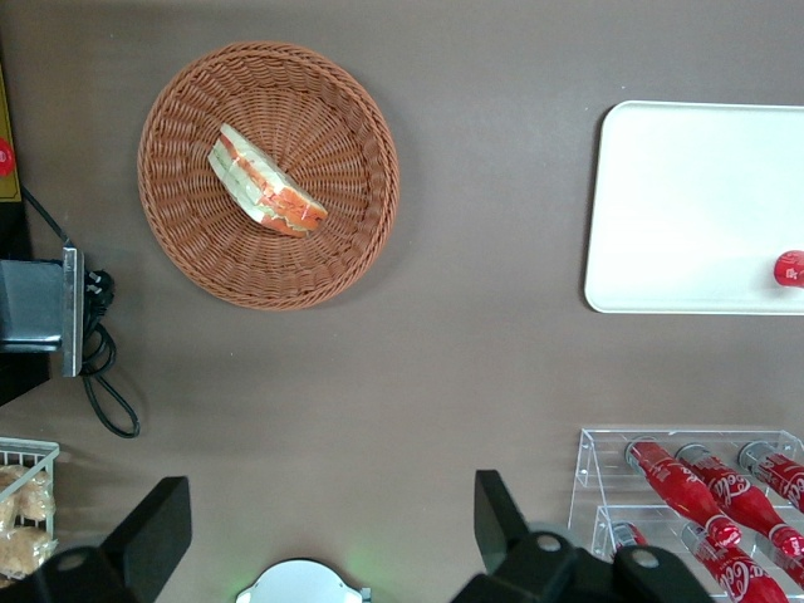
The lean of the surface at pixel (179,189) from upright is 45°.
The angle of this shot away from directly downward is 12°.
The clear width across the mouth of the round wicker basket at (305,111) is 278 mm.
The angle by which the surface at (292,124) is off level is 5°.
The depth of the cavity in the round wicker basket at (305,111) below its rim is 43 mm.
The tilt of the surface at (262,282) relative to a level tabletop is 44°.
